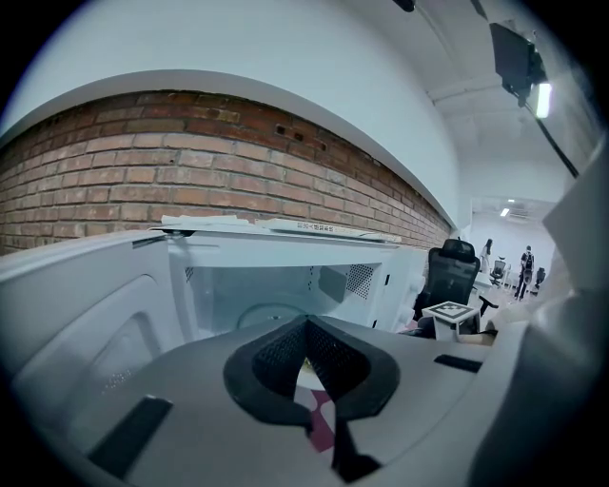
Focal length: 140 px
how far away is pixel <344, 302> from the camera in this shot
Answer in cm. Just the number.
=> 31.1
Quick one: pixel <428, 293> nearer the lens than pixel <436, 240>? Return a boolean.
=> true
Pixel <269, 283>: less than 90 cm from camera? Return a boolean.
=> true
